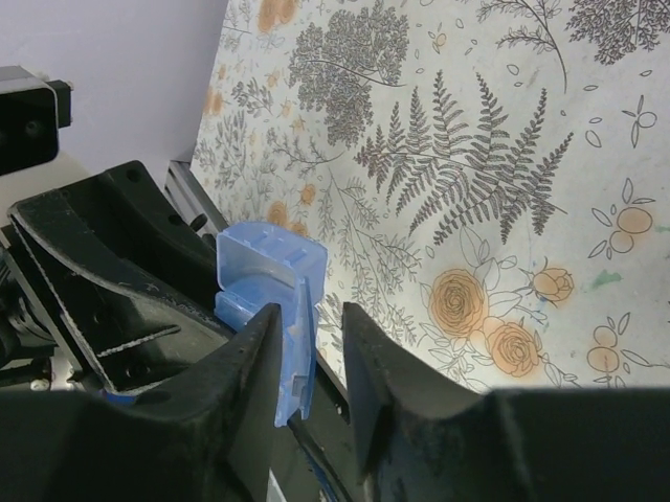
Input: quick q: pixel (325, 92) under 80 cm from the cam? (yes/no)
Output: yes
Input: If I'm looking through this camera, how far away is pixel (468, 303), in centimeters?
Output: 25.7 cm
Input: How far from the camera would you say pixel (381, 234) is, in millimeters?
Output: 315 mm
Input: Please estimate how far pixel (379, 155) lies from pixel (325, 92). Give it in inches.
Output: 3.7 in
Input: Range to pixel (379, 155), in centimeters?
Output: 31.9 cm
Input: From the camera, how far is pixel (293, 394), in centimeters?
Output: 18.6 cm
